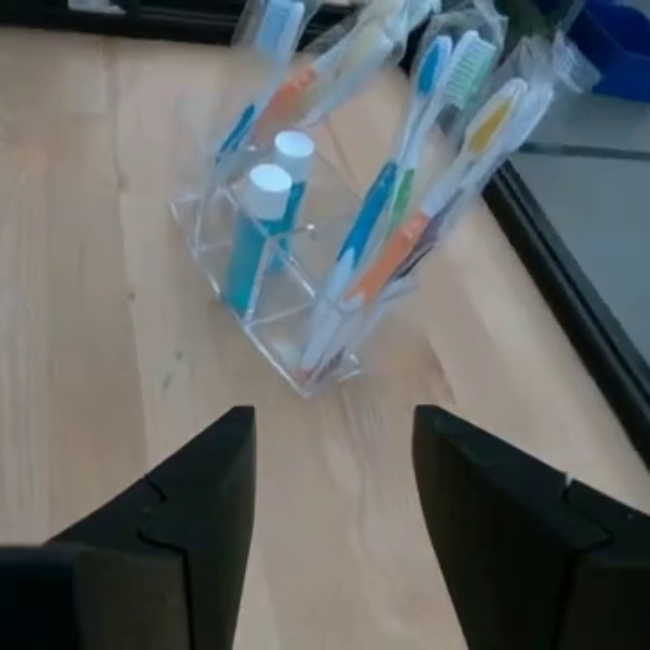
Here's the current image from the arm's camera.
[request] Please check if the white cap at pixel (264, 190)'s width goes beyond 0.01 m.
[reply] Yes.
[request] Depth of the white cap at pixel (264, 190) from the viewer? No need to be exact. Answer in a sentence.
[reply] It's 0.30 m away.
